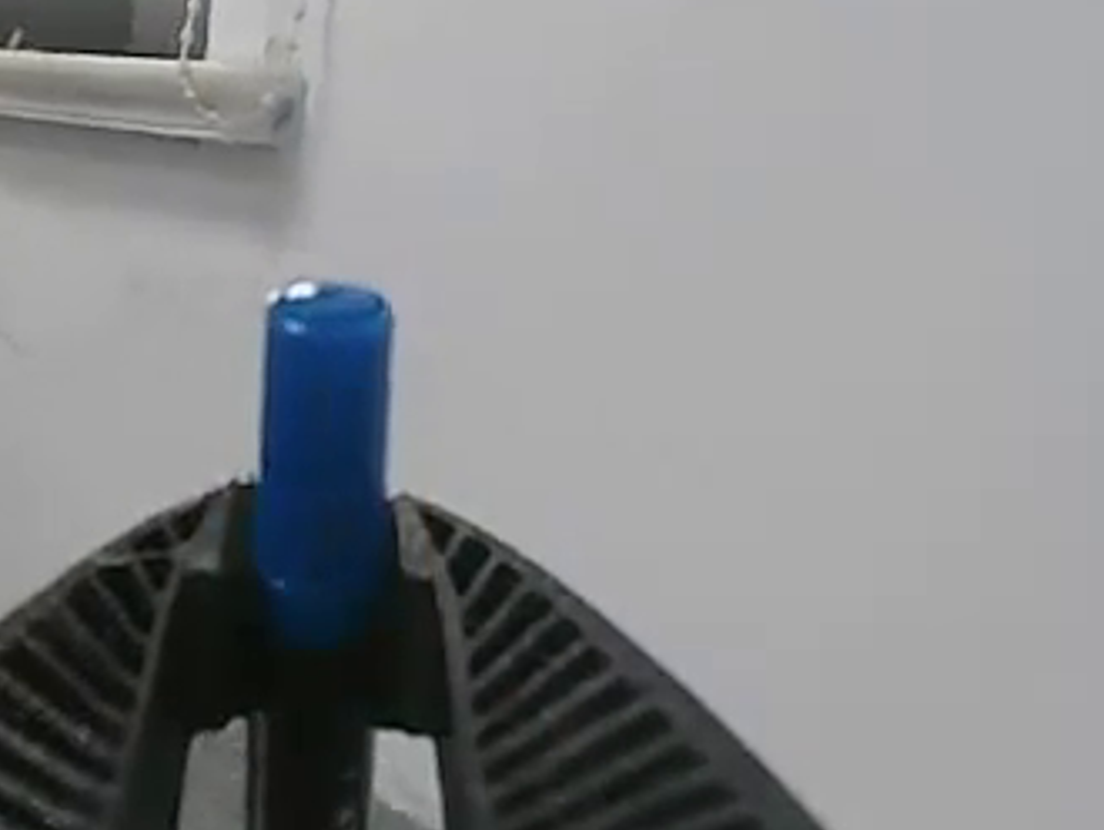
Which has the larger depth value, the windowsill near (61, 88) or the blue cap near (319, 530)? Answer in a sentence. Of the windowsill near (61, 88) and the blue cap near (319, 530), the camera is farther from the windowsill.
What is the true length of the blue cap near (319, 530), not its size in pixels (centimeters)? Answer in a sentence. At its longest, the blue cap near (319, 530) measures roughly 2.9 cm.
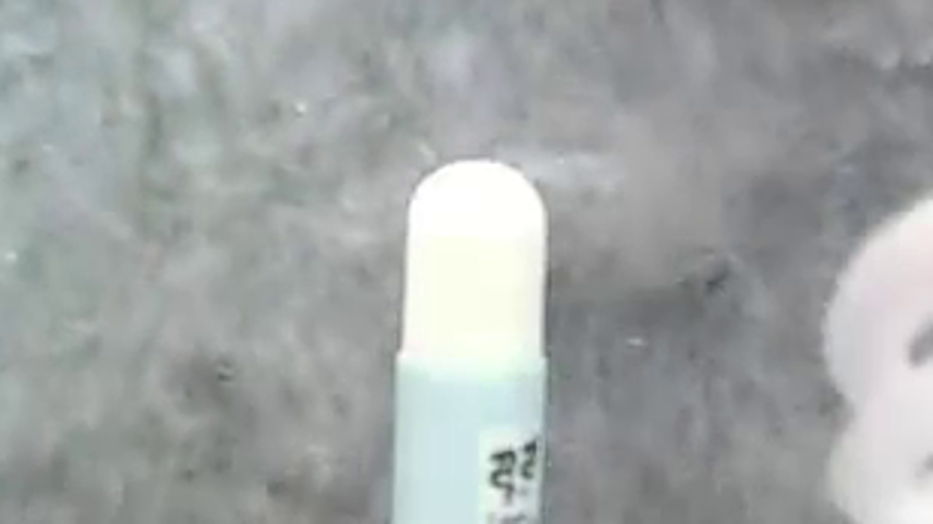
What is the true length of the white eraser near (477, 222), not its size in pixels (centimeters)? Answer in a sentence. At its longest, the white eraser near (477, 222) measures roughly 1.8 cm.
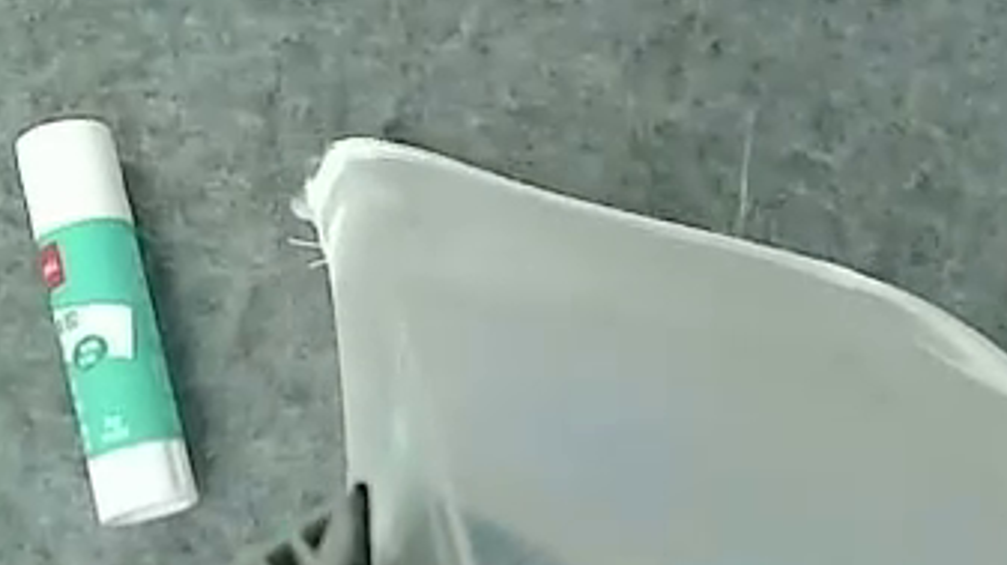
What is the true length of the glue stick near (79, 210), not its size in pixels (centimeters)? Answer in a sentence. At its longest, the glue stick near (79, 210) measures roughly 8.6 cm.
